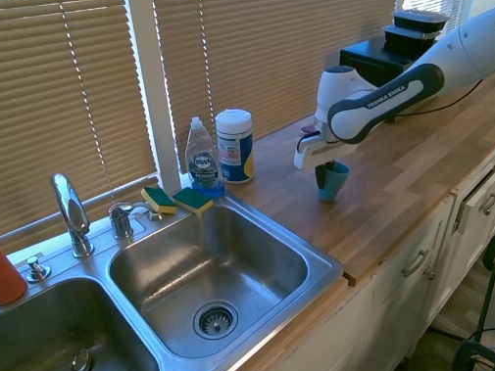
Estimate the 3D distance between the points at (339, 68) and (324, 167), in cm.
27.2
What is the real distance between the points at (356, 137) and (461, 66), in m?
0.235
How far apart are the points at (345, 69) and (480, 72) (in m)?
0.288
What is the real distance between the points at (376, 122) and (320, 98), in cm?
18.7
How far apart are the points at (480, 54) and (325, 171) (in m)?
0.488
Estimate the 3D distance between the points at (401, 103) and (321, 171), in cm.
34.7
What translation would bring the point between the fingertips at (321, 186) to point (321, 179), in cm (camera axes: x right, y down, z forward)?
-0.2, -2.1, -3.3
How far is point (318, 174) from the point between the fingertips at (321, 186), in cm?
4.7
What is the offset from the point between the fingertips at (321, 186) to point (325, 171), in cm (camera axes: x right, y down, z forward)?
0.8, -4.3, -3.9
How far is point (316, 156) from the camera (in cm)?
99.7
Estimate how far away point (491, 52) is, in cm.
67.1
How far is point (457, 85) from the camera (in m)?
0.733
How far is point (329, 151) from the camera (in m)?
1.020
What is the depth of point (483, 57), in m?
0.681
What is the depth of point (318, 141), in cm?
97.9
